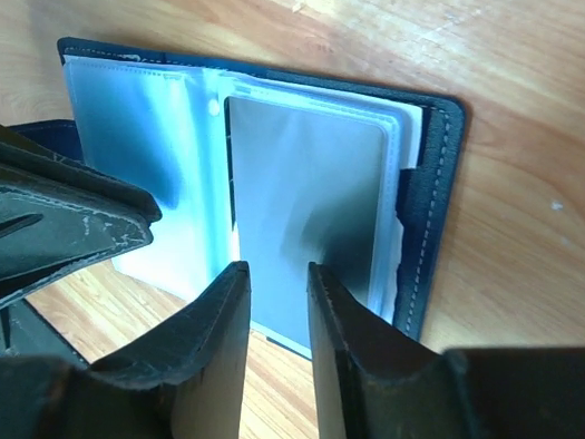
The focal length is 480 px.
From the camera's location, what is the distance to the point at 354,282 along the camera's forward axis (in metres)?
0.151

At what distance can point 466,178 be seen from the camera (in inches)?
4.80

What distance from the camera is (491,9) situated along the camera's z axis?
10.4 centimetres

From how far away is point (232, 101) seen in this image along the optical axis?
0.152 meters

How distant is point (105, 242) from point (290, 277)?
0.212ft

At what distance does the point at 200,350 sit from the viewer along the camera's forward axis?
0.080 metres

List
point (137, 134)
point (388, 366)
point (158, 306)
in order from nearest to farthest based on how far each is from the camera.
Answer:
point (388, 366), point (137, 134), point (158, 306)

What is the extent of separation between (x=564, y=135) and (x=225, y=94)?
9.6cm

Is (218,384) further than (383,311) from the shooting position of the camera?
No

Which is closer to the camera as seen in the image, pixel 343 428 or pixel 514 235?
pixel 343 428

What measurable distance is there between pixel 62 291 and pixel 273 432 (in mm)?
171

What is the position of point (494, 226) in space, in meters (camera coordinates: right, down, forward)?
(0.051, 0.002, 0.122)

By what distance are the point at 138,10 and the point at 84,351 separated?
0.804 ft

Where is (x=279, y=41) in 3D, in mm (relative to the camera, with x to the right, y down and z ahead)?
(-4, -52, 138)

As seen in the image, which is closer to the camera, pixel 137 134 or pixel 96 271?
pixel 137 134

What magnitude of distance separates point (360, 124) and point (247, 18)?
48 mm

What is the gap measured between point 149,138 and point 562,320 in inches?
5.72

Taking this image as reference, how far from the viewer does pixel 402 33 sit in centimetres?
11.7

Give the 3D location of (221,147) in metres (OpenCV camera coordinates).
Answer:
(-0.024, -0.024, 0.162)

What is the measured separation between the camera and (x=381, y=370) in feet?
0.221

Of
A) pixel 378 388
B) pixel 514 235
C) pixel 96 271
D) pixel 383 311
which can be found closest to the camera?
pixel 378 388

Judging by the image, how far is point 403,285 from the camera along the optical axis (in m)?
0.143

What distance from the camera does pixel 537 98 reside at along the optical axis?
0.345 ft
